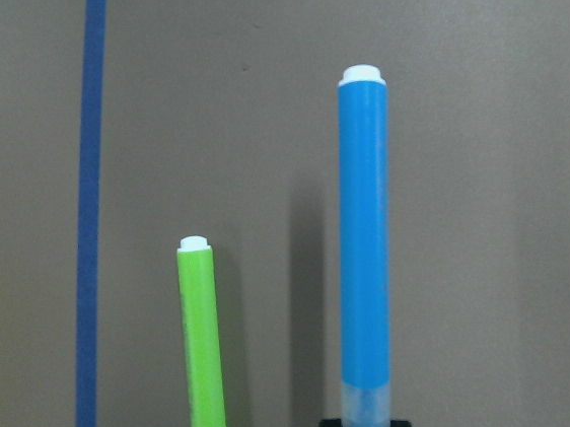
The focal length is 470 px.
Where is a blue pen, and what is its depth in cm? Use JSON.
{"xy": [362, 244], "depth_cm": 12.7}
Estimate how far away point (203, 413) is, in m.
0.19
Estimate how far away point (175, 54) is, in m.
0.22
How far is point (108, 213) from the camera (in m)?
0.22
